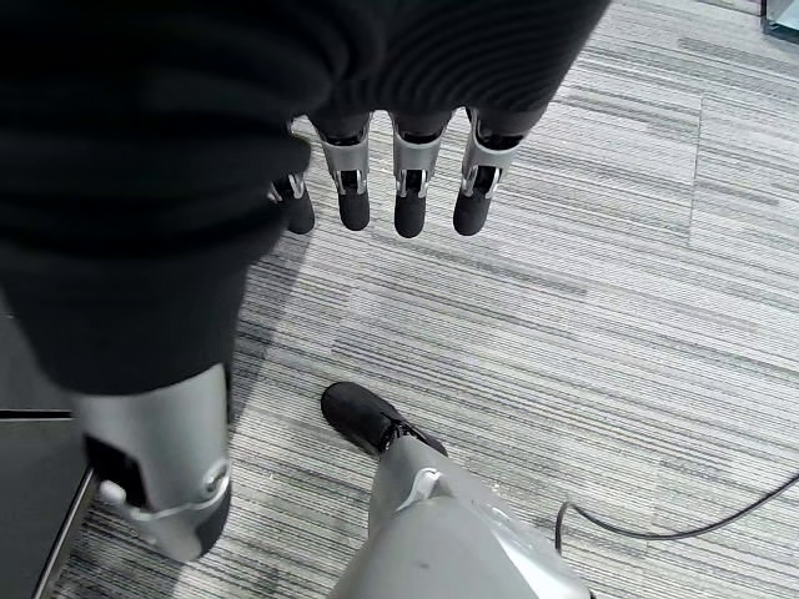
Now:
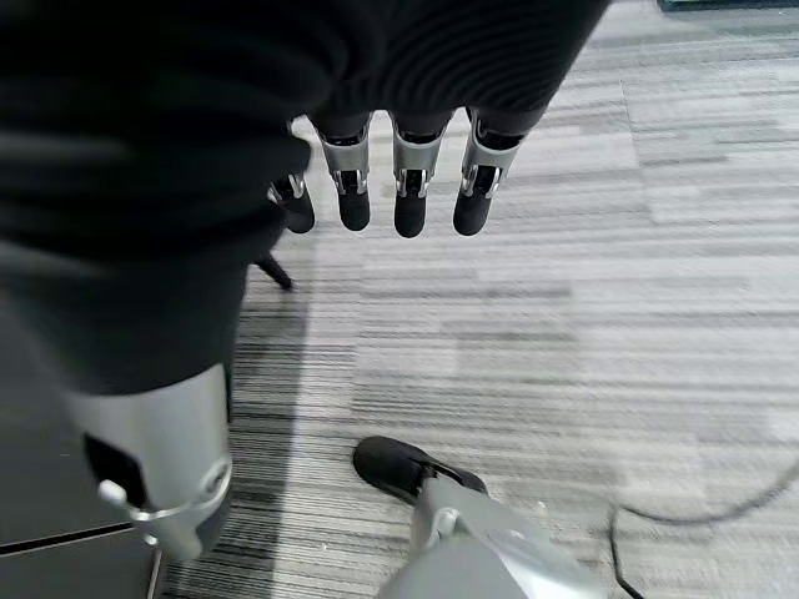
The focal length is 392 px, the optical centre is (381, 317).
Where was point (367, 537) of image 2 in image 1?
[317, 476]
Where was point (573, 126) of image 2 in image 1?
[642, 123]
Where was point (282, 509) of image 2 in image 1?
[237, 431]
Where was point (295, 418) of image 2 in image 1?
[270, 344]
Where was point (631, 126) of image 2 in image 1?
[698, 141]
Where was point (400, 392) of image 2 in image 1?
[386, 344]
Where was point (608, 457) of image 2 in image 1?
[572, 459]
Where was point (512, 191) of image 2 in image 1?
[559, 173]
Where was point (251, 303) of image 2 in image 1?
hidden
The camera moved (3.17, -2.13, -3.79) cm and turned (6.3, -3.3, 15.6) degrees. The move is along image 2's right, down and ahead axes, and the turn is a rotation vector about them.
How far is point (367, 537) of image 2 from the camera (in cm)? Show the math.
In image 1: (317, 476)
Lens distortion: small
With the camera's turn undone = (317, 476) rotated by (-6.3, 3.3, -15.6) degrees = (390, 536)
Parallax in x = 390 - 367 = 23 px
Pixels from centre = 390 - 381 = 9 px
Depth = (focal length × move right - pixels from centre × move ahead) / parallax = (392 × 3.17 - 9 × (-3.79)) / 23 = (1242.64 - (-34.11)) / 23 = 1276.75 / 23 = 55.5 cm
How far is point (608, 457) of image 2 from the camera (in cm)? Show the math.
In image 1: (572, 459)
Lens distortion: small
With the camera's turn undone = (572, 459) rotated by (-6.3, 3.3, -15.6) degrees = (649, 450)
Parallax in x = 649 - 608 = 41 px
Pixels from centre = 649 - 381 = 268 px
Depth = (focal length × move right - pixels from centre × move ahead) / parallax = (392 × 3.17 - 268 × (-3.79)) / 41 = (1242.64 - (-1015.72)) / 41 = 2258.36 / 41 = 55.1 cm
